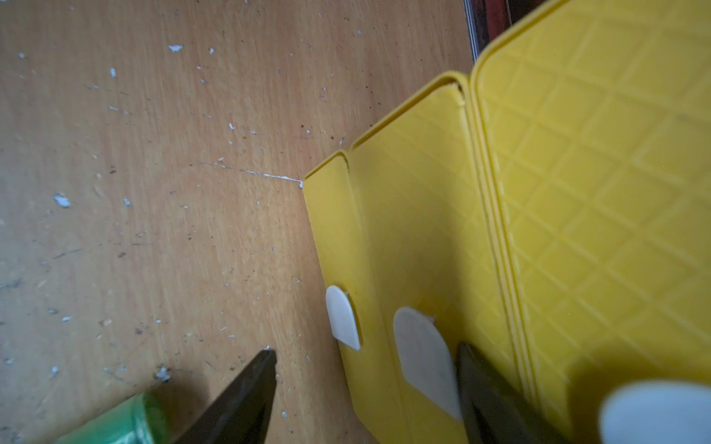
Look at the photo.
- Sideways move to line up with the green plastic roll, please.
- left by 4.2 inches
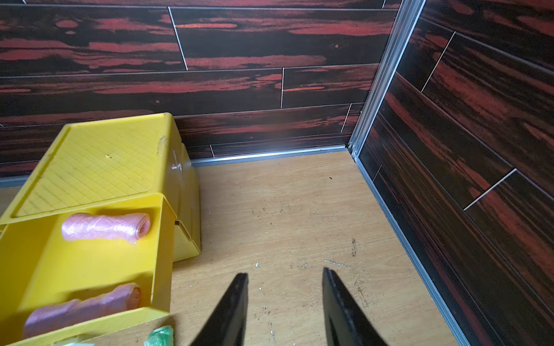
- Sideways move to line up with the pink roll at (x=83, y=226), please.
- left by 11.1 inches
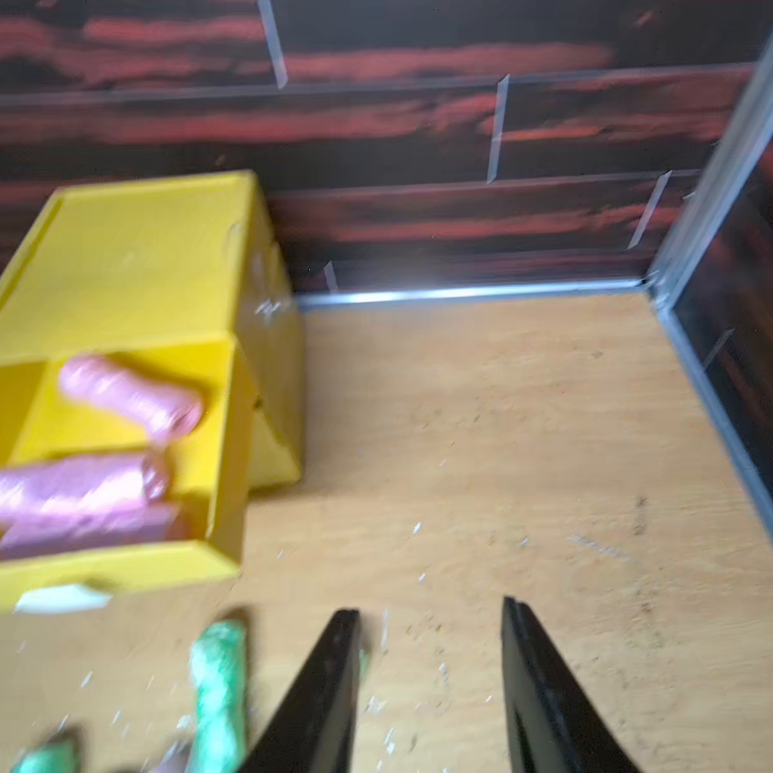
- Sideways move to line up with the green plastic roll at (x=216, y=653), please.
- left by 6.7 inches
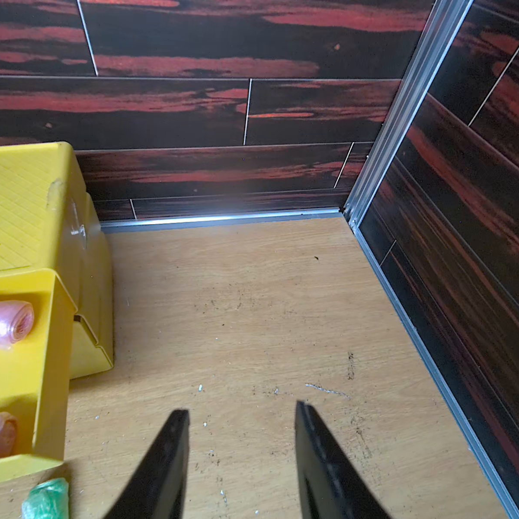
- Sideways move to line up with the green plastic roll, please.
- left by 7.8 inches
